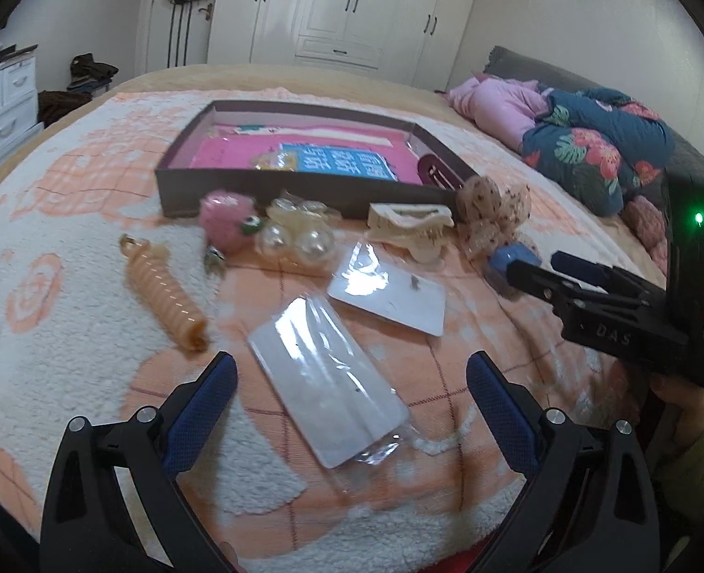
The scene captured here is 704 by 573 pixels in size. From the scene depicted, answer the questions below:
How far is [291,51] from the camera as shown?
1.840m

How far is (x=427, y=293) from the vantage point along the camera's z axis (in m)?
0.158

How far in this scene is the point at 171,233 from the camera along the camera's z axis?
0.161 metres

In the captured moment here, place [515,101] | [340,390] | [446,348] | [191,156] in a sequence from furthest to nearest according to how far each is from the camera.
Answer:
[515,101]
[191,156]
[446,348]
[340,390]

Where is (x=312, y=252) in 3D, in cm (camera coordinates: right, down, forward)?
(-2.2, -1.9, 15.4)

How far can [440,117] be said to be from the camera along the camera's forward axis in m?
0.763

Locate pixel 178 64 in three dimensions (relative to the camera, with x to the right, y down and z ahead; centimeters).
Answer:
(-180.9, -228.9, 186.4)

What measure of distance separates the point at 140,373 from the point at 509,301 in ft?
0.755

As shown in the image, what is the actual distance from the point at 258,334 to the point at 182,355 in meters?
0.037

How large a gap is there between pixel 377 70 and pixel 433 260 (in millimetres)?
2788

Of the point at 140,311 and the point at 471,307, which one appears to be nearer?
the point at 140,311

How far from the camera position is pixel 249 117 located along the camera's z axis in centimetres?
31.8

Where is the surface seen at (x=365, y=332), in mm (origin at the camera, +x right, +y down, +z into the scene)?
(7, 23, 144)

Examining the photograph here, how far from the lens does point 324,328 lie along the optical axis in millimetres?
123

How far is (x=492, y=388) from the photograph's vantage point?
89 mm

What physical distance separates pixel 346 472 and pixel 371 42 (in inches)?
114.88

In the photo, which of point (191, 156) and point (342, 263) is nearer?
point (342, 263)

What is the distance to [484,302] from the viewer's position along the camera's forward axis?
0.594 feet

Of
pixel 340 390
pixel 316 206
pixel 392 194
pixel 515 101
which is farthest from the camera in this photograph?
pixel 515 101

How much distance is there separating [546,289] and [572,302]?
28mm

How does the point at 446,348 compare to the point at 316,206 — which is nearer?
the point at 446,348

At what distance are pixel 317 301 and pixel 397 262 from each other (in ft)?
0.254

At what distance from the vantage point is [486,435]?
4.53 inches
